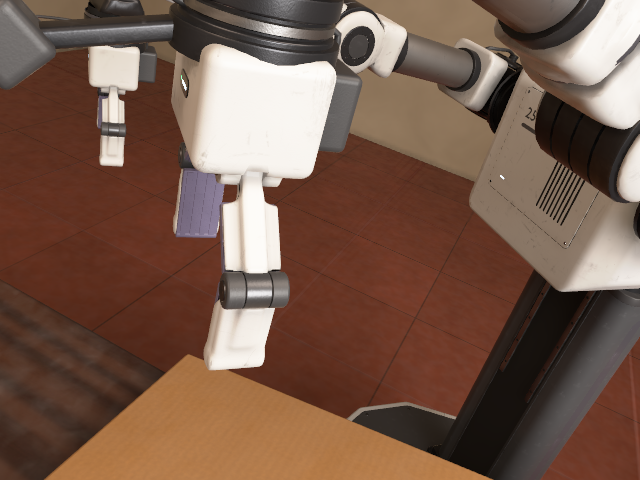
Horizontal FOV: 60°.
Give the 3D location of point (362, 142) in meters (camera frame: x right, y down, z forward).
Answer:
(0.303, -0.694, 3.978)

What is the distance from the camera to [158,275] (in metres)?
2.172

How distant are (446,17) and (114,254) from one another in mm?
2527

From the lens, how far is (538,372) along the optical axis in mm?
1097

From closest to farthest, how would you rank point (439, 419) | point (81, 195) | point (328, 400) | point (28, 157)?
point (439, 419) → point (328, 400) → point (81, 195) → point (28, 157)

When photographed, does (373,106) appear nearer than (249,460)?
No

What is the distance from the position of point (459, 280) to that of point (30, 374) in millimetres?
2217

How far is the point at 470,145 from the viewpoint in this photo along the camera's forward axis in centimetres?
375.9

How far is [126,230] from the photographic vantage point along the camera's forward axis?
2377 mm

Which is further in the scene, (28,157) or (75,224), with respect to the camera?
(28,157)

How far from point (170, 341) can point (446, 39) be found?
2674 millimetres

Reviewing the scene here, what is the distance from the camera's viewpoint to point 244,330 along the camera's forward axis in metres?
0.234

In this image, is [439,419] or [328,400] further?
[328,400]

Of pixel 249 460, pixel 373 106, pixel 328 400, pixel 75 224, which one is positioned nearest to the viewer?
pixel 249 460

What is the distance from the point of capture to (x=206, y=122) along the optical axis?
0.681ft

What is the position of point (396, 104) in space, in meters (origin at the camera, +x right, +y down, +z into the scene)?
(0.528, -0.936, 3.860)

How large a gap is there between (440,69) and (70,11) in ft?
13.006

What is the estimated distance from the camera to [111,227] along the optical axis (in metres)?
2.370

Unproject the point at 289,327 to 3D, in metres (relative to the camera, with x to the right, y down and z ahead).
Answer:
(-0.114, 0.328, 2.095)

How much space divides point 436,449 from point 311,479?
877 mm

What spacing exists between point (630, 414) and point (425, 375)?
2.699 ft

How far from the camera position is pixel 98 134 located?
308.9cm

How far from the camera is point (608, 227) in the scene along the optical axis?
0.741 meters
